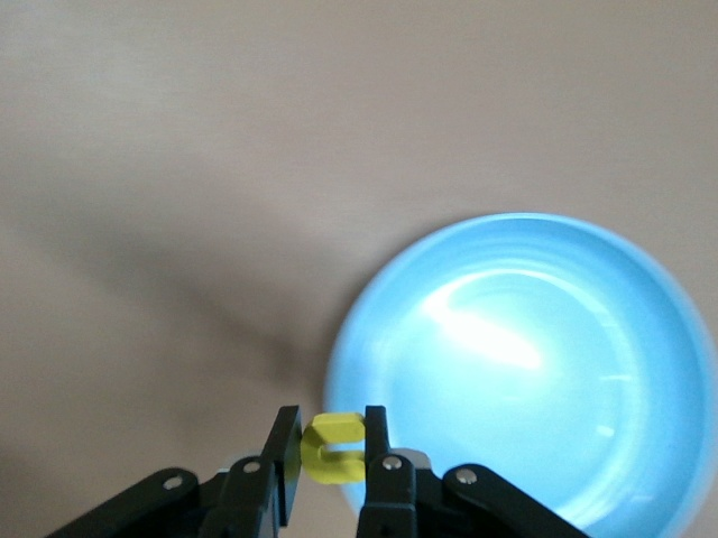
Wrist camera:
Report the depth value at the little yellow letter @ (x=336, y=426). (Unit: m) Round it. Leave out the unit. 0.14
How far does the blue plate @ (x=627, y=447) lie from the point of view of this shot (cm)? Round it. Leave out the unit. 23
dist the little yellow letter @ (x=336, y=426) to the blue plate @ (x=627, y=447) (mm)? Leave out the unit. 184
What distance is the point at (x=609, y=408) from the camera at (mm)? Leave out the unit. 236
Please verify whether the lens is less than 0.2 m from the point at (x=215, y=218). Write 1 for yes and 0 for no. 0
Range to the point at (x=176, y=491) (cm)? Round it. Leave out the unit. 10
